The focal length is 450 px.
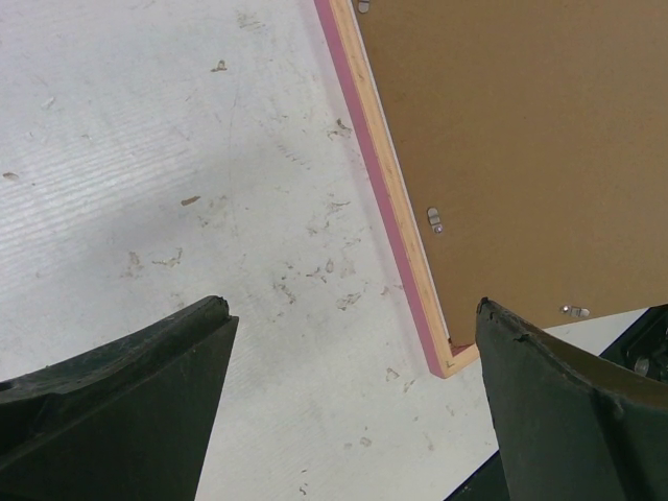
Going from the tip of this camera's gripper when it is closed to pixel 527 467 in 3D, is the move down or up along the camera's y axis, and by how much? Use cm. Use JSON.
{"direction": "down", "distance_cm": 2.9}

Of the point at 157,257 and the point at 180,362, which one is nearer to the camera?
the point at 180,362

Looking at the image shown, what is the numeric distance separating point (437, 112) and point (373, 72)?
0.197 ft

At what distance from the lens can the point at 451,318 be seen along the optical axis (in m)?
0.389

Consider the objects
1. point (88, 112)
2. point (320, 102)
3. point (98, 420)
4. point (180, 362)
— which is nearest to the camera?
point (98, 420)

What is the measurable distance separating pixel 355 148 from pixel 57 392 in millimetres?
307

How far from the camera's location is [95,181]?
28.5 centimetres

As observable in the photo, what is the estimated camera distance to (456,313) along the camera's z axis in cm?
38.7

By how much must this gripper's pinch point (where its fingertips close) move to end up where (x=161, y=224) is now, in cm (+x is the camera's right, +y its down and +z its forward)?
(-11.7, -3.5, 15.2)

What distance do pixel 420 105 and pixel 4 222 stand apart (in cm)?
27.9

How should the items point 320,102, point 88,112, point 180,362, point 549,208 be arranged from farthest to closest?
point 320,102
point 549,208
point 88,112
point 180,362

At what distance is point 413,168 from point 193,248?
179 mm

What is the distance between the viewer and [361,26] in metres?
0.342

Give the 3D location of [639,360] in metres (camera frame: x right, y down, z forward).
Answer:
(0.381, 0.137, 0.530)

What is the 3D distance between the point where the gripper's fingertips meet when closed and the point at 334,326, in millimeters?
212

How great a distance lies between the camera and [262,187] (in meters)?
0.328

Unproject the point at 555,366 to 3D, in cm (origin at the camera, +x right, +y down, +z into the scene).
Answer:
(4.3, 2.2, 8.3)

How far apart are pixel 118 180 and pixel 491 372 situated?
25.5cm

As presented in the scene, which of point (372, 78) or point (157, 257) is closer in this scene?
point (157, 257)

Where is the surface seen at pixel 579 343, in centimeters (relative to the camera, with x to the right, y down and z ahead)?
(27.7, 10.5, 48.6)

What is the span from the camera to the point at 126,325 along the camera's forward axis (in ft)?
0.973

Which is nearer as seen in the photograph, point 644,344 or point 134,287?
point 134,287

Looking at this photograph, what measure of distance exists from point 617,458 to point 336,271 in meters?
0.299

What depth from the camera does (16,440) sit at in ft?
0.203

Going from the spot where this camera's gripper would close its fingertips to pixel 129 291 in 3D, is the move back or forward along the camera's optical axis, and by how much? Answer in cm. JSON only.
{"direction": "forward", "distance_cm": 14.7}

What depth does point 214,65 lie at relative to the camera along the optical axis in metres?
0.309

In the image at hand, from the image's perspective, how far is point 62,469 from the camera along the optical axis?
0.071 m
